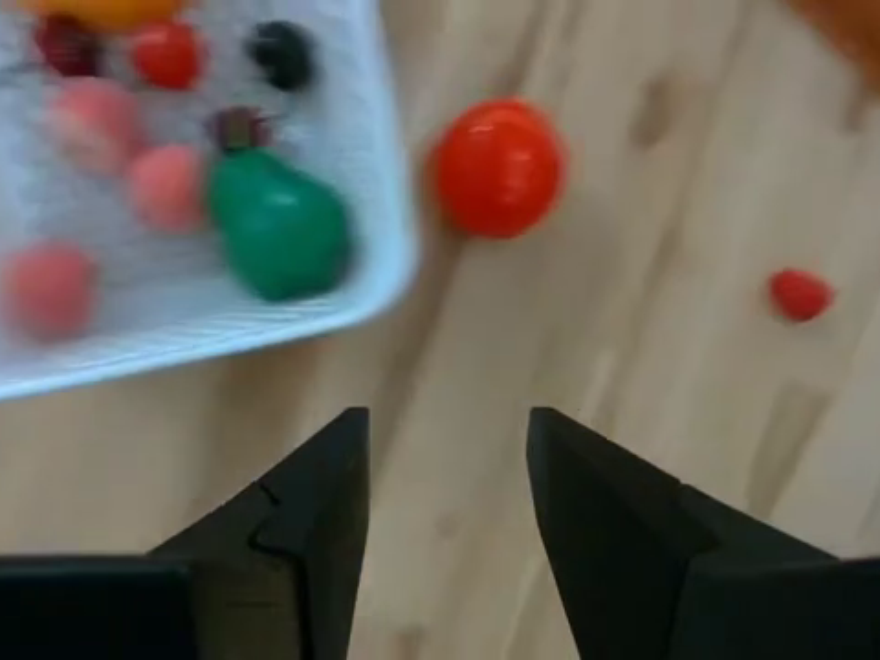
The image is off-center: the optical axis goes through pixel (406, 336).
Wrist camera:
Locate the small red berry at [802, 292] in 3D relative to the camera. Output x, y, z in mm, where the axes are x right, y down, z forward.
194, -21, 288
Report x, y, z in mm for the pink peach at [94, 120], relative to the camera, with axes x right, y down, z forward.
-115, -79, 217
